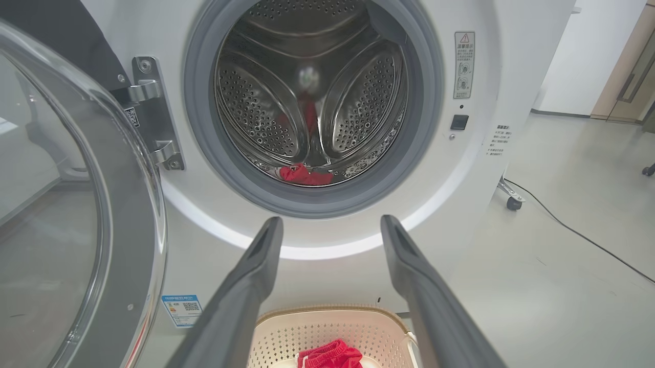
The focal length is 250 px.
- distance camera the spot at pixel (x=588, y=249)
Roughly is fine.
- The spot at pixel (x=588, y=249) sits about 32 inches away.
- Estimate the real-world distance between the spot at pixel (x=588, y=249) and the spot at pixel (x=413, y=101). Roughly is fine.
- That's roughly 38 inches.
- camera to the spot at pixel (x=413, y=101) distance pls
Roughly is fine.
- Looks like 13 inches.
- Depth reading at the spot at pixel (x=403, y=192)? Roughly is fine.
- Roughly 16 inches.
